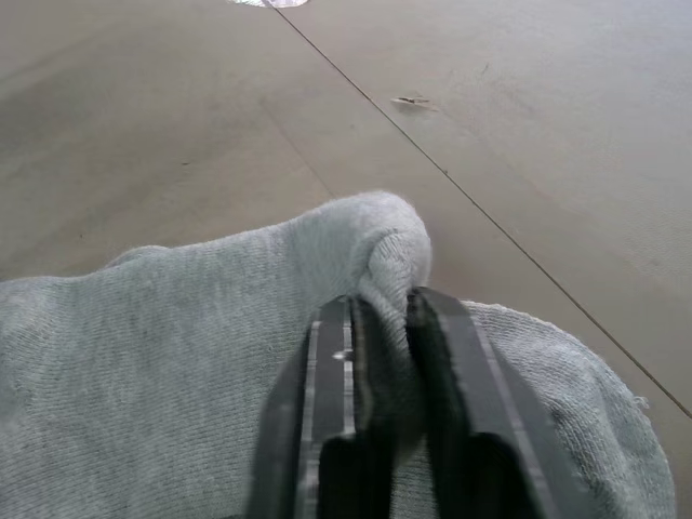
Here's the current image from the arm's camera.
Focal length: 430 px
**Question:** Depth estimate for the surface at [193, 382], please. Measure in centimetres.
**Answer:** 10.0cm.

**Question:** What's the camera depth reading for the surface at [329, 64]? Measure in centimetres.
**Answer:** 19.4cm.

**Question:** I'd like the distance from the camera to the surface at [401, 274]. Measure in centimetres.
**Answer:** 8.7cm.

